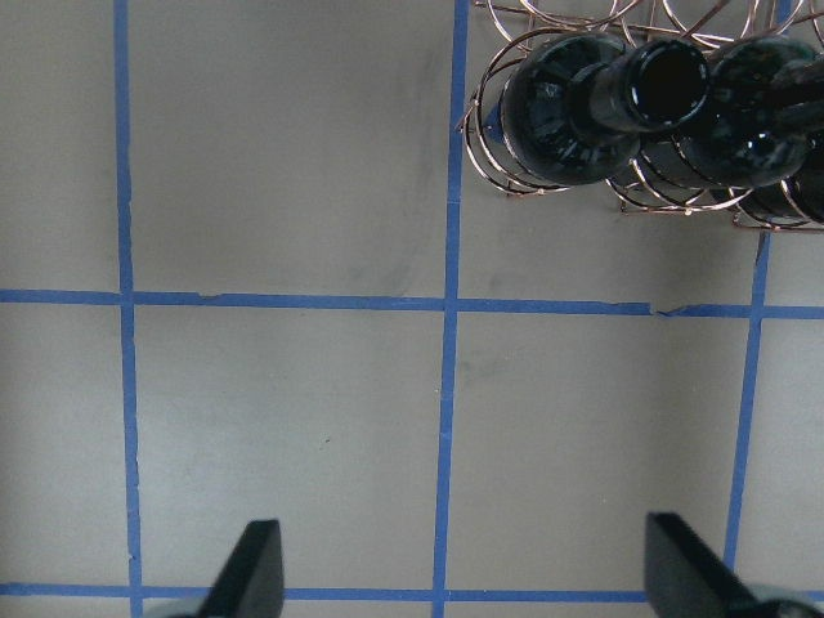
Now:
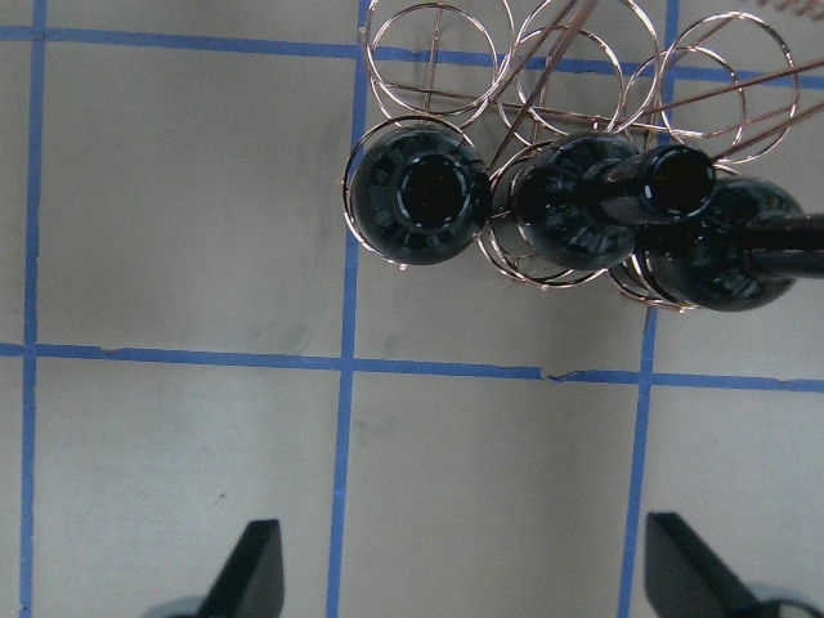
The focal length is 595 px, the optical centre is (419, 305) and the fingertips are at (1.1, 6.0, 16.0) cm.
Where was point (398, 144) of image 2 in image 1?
[552, 57]
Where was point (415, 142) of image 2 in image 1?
[572, 51]
